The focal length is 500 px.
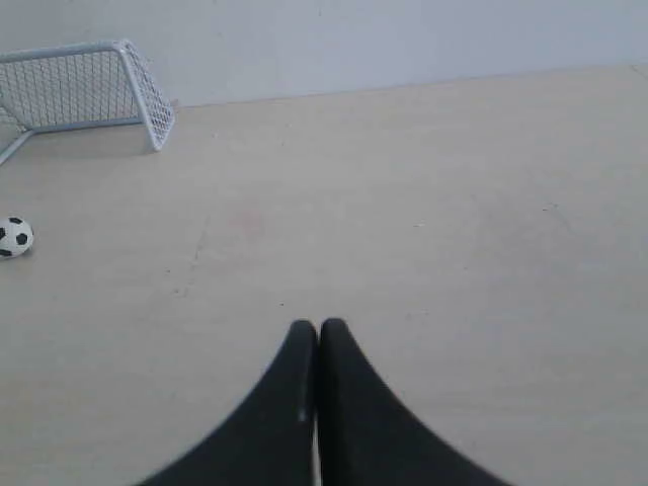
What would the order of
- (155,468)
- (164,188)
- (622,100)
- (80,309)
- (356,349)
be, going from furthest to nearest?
(622,100)
(164,188)
(80,309)
(155,468)
(356,349)

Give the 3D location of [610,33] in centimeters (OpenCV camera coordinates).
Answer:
(35.2, -23.1, 61.7)

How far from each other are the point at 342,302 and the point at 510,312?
0.115 meters

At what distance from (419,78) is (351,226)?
0.309 meters

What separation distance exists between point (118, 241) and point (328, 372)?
401 millimetres

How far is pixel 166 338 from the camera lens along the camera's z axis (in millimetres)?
352

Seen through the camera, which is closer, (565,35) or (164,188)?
(164,188)

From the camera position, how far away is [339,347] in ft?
0.328

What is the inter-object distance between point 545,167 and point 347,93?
0.284 m

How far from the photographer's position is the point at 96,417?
12.10 inches

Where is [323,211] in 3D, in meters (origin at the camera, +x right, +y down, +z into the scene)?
(0.001, -0.011, 0.454)

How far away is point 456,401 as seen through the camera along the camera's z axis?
0.953ft

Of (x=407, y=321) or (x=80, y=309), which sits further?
(x=80, y=309)

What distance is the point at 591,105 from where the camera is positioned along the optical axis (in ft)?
1.844

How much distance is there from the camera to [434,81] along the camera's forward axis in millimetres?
655

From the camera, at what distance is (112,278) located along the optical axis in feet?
1.341

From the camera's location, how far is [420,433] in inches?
2.83
